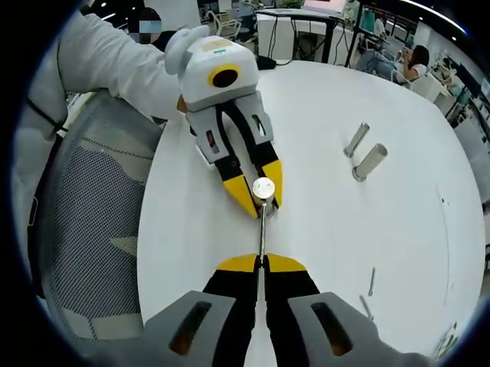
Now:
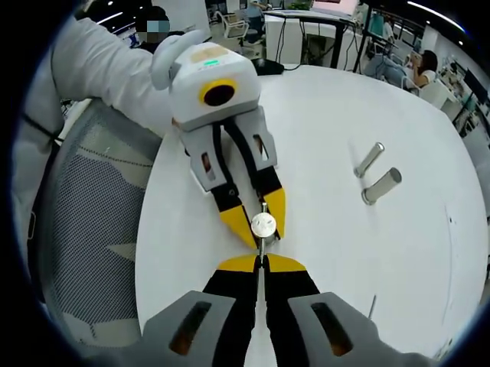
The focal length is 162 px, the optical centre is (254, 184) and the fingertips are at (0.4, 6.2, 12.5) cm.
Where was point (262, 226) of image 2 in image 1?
[262, 189]
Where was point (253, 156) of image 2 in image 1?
[252, 132]
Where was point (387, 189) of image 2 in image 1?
[374, 164]
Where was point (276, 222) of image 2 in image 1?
[275, 186]
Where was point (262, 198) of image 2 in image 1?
[261, 169]
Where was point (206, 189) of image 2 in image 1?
[210, 161]
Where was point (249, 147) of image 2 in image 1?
[249, 125]
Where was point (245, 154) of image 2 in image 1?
[244, 132]
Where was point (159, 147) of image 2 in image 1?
[160, 138]
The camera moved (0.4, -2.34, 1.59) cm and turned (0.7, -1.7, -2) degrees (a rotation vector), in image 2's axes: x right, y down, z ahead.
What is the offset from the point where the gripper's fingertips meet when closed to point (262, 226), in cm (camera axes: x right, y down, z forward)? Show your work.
In image 1: (262, 189)
Lens distortion: small
With the camera's turn undone = (262, 189) rotated by (-0.7, 1.7, 2) degrees = (267, 191)
Disparity in y = 191 - 226 = -35 px
Pixels from centre = 191 - 184 = 7 px
Depth = (focal length * move down - pixels from centre * move ahead) / disparity = (162 * (-2.34) - 7 * 1.59) / (-35) = (-379.08 - 11.13) / (-35) = -390.21 / (-35) = 11.1 cm
Right of the camera = (x - centre x) * depth / focal length = (262 - 254) * 11.1 / 162 = 0.5 cm
Down from the camera = (y - centre y) * depth / focal length = (226 - 184) * 11.1 / 162 = 2.9 cm
Offset = (right, down, depth) - fingertips = (0.5, 2.9, 11.1) - (0.4, 6.2, 12.5) = (0.1, -3.3, -1.4) cm
Would the fingertips close on that exact spot? no
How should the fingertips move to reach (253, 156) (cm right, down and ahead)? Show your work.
In image 1: (252, 132)
Lens distortion: small
With the camera's turn undone = (252, 132) rotated by (-0.7, 1.7, 2) degrees = (259, 134)
Disparity in y = 134 - 156 = -22 px
Pixels from centre = 134 - 184 = -50 px
Depth = (focal length * move down - pixels from centre * move ahead) / disparity = (162 * (-2.34) - (-50) * 1.59) / (-22) = (-379.08 - (-79.5)) / (-22) = -299.58 / (-22) = 13.6 cm
Right of the camera = (x - centre x) * depth / focal length = (253 - 254) * 13.6 / 162 = -0.1 cm
Down from the camera = (y - centre y) * depth / focal length = (156 - 184) * 13.6 / 162 = -2.4 cm
Offset = (right, down, depth) - fingertips = (-0.1, -2.4, 13.6) - (0.4, 6.2, 12.5) = (-0.5, -8.6, 1.1) cm
Would the fingertips close on that exact spot? no
